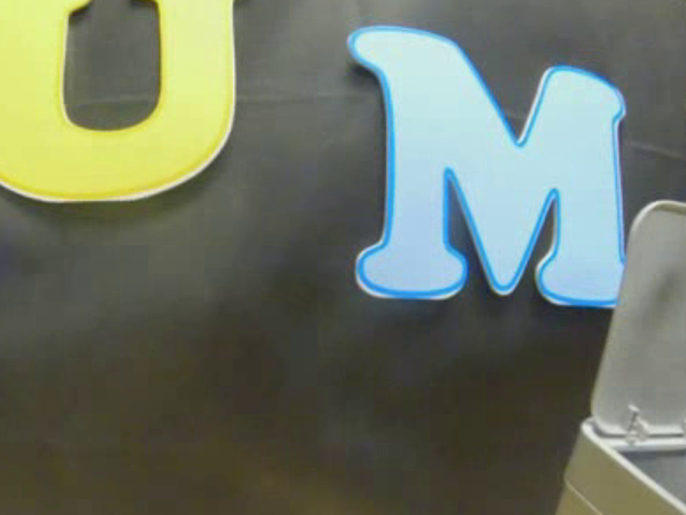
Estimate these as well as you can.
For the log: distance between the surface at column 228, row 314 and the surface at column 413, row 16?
47.8 centimetres.
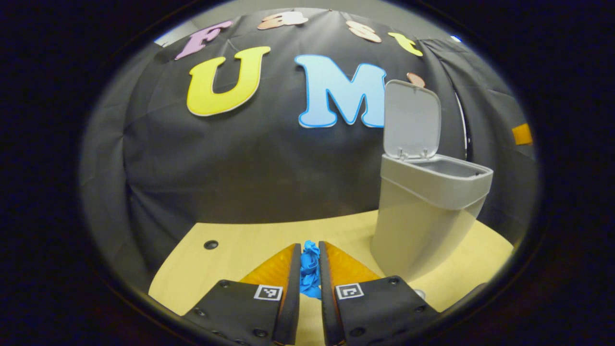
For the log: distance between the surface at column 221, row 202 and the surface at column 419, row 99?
76.8 centimetres.
